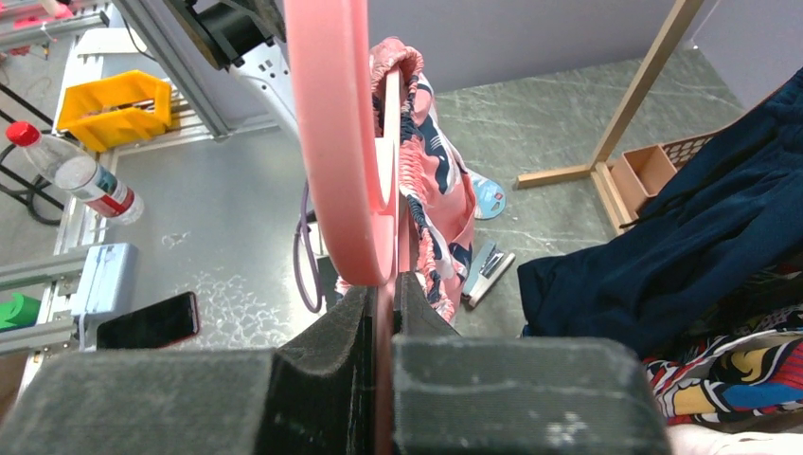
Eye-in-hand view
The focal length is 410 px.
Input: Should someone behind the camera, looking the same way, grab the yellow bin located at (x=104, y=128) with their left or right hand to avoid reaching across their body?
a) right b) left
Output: b
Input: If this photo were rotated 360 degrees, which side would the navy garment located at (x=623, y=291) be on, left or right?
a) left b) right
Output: b
